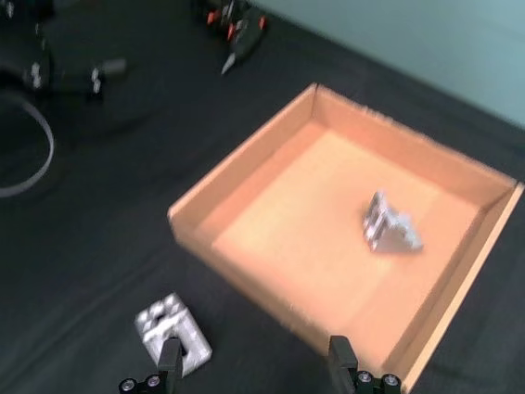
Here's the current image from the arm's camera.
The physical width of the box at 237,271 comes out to 20.2 cm.
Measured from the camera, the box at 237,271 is 26.2 cm away.
